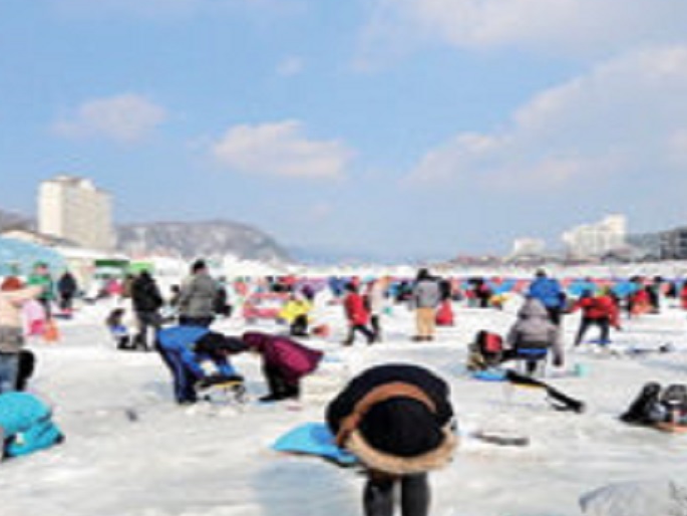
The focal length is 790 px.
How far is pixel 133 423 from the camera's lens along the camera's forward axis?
920 centimetres

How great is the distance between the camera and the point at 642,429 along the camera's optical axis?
329 inches

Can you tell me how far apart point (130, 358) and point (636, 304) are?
62.1 feet

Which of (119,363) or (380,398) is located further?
(119,363)

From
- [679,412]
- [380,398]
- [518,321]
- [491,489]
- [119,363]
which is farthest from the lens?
[119,363]

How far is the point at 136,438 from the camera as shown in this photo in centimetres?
836

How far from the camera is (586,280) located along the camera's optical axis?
49085 mm

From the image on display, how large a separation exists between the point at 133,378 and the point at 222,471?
21.7 feet

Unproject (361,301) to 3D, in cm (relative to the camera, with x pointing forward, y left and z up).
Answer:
(1883, -47, -109)

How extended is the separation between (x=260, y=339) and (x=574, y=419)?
396 cm

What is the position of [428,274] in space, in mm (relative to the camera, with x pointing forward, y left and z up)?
(18527, -2050, -434)

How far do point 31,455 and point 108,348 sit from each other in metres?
10.7

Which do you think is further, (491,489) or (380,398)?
(491,489)

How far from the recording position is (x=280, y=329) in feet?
73.3

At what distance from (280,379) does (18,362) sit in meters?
3.30

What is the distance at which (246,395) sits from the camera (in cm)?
1086

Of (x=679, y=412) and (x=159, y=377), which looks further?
(x=159, y=377)

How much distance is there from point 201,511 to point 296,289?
119ft

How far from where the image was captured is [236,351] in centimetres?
987

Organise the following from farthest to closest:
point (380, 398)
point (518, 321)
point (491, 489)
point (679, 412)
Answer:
point (518, 321), point (679, 412), point (491, 489), point (380, 398)

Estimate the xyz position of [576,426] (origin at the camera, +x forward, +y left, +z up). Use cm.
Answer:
(856, -259, -188)

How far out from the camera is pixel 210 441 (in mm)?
8072

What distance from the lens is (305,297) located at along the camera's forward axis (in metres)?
36.3
